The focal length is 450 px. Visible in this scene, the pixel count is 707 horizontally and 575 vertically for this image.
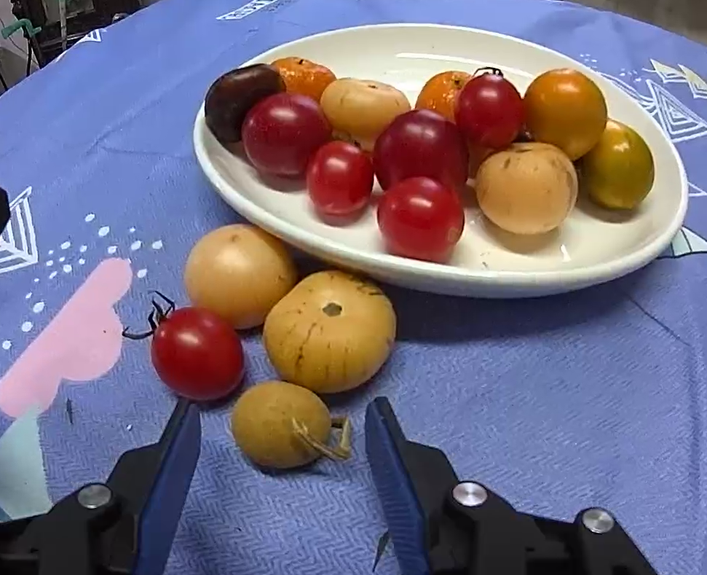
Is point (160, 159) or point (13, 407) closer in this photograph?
point (13, 407)

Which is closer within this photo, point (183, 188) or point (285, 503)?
point (285, 503)

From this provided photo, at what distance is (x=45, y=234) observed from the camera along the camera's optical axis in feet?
0.68

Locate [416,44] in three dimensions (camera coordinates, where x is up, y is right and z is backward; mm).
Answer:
(175, 52, -290)

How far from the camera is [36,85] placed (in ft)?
1.19

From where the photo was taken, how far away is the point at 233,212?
0.21 meters

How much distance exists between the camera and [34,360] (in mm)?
152

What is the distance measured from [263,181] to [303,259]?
0.191 ft

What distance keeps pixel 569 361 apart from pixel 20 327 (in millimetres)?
231

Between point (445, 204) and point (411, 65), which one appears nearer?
point (445, 204)

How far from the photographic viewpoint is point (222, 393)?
0.442 ft

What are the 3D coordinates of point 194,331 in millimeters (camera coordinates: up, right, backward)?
(-13, -49, -131)

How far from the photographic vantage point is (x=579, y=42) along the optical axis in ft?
1.21

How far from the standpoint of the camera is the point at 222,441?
5.24 inches

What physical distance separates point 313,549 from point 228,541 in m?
0.03

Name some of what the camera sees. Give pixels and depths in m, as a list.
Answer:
- white oval plate (581,251): 0.173 m
- stem (322,449): 0.120 m
- red tomato (197,353): 0.129 m

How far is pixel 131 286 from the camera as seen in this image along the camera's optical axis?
0.18m

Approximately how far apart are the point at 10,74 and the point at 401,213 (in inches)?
100.73
